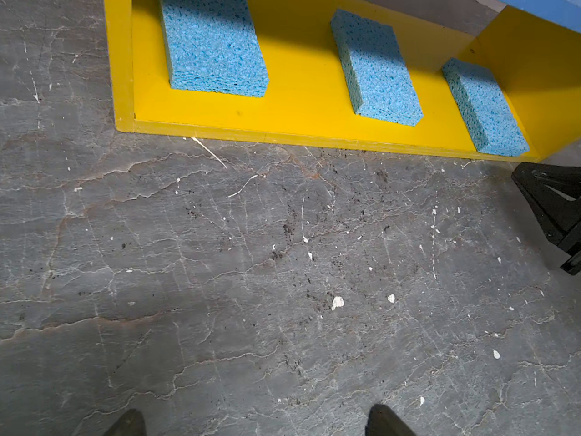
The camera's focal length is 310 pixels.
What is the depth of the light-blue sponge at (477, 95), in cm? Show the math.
Physical span ≈ 12.1 cm
Opposite edges: (460, 61), (506, 155)
Span in pixels = √((506 − 460)² + (155 − 61)²) = 105 px
Distance from the camera = focal length × physical span ÷ span in pixels = 310 × 12.1 ÷ 105 = 35.7 cm
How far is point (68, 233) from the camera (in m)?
0.181
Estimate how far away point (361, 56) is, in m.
0.300
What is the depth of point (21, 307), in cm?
16.1
